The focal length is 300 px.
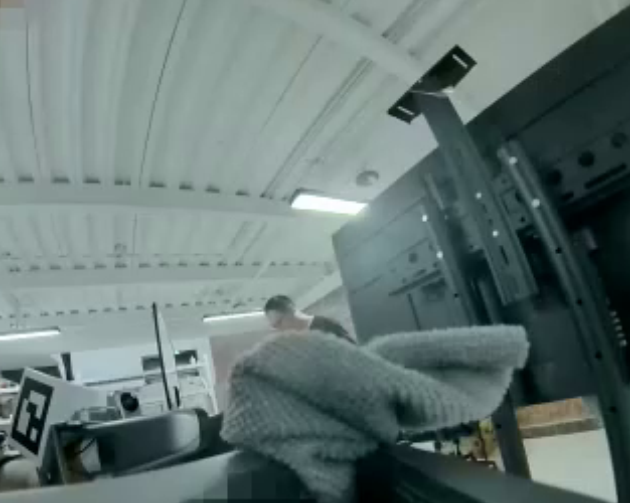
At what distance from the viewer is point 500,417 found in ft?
1.533

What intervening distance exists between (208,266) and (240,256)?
0.468m

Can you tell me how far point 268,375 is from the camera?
0.081 meters

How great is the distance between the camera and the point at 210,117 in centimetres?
196.5

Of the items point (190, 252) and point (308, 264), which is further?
point (308, 264)

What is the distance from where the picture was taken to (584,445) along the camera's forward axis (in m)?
1.581

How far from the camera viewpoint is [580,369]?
0.426 meters

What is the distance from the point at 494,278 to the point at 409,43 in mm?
1816

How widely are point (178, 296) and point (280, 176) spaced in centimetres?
298.7

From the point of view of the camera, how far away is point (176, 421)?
0.161 metres

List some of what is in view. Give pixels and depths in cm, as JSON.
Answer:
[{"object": "stand", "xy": [560, 274], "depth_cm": 41.3}, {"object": "cloth", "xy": [351, 387], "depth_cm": 7.9}]

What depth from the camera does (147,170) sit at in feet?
7.289

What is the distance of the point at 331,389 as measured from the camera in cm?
7.9

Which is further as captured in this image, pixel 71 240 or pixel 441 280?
pixel 71 240

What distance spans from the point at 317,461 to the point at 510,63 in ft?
9.032

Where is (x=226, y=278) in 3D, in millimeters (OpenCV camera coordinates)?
(-1220, 360, 4125)

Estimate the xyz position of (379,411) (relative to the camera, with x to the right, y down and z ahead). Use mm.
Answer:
(18, 46, 80)

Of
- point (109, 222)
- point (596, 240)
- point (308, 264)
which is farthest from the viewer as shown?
point (308, 264)
